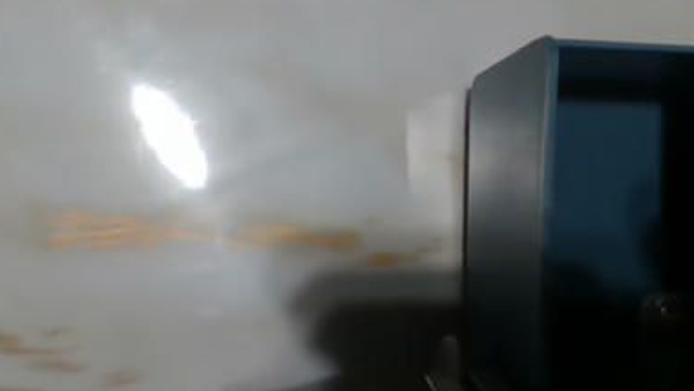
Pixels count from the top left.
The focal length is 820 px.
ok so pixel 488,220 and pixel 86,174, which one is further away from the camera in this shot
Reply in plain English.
Pixel 86,174 is further.
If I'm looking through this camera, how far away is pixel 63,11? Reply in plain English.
About 260 millimetres from the camera.
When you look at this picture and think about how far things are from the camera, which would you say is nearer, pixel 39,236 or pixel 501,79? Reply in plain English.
Pretty sure it's pixel 501,79.
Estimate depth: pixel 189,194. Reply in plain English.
Roughly 265 millimetres from the viewpoint.
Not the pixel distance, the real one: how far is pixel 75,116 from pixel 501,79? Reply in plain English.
It's about 133 millimetres.
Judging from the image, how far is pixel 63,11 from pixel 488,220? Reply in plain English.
They're about 148 millimetres apart.
